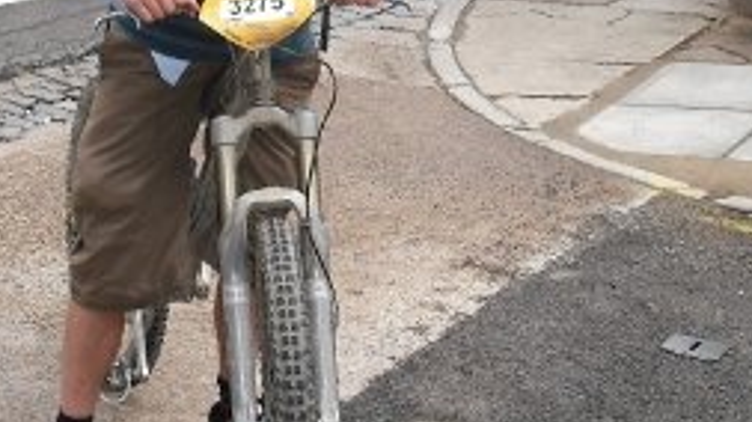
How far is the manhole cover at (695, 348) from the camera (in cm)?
553.5
